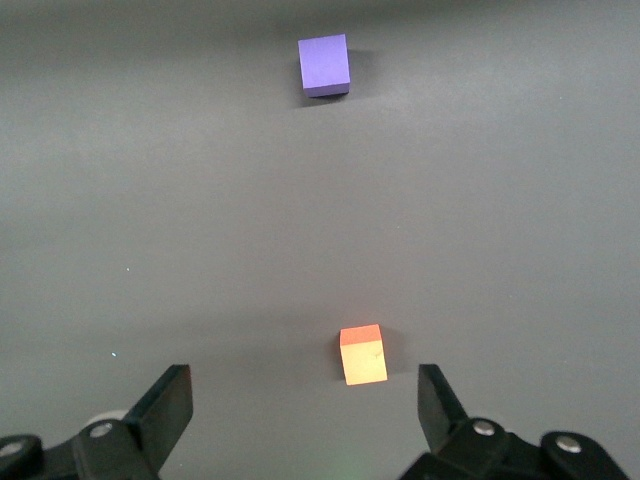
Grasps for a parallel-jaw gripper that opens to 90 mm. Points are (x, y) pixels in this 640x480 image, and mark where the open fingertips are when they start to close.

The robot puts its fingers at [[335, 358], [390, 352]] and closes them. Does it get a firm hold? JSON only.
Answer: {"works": true}

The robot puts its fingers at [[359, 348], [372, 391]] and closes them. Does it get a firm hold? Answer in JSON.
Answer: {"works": false, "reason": "finger_hits_object"}

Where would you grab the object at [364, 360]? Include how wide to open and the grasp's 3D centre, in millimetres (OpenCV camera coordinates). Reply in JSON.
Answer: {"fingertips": [[336, 355], [388, 348]], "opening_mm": 82, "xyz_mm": [63, 174, 608]}

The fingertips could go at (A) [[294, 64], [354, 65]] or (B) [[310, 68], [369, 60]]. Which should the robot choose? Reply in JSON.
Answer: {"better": "A", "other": "finger_hits_object"}

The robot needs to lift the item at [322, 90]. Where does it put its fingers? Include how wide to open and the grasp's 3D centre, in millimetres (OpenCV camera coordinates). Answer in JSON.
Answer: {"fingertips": [[295, 73], [355, 65]], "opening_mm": 83, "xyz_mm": [4, -240, 538]}

